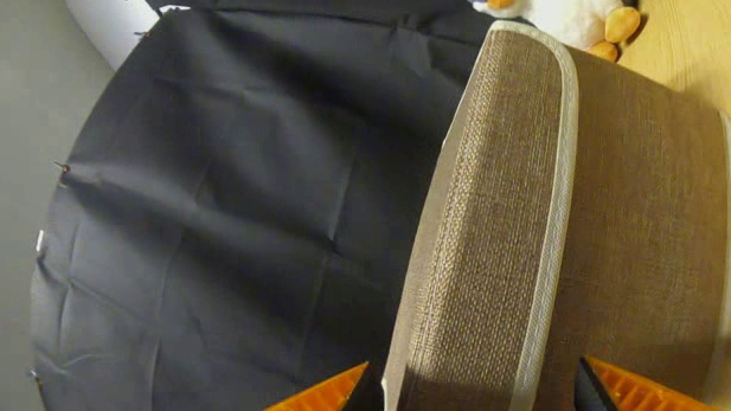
1. Estimate how far from the lens the spot at pixel (328, 154) is.
0.957 m
2. Estimate how far from the lens the spot at pixel (524, 180) is.
0.143 m
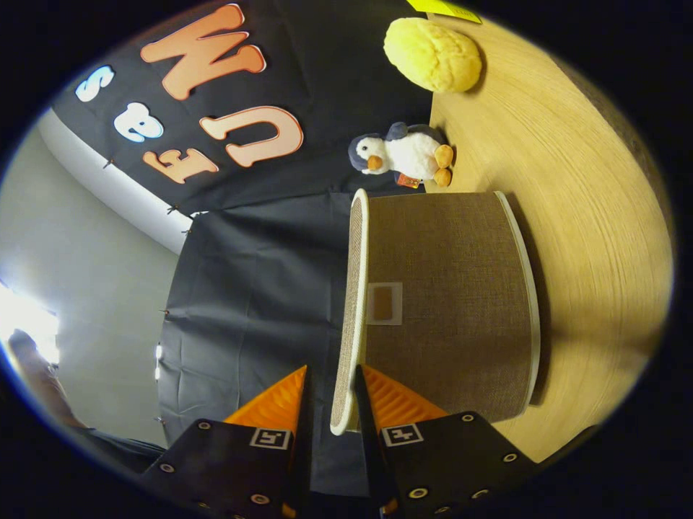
3. Estimate how far from the lens the spot at pixel (292, 300) is.
0.973 m
4. Estimate how far from the lens the spot at pixel (315, 326) is.
0.902 m
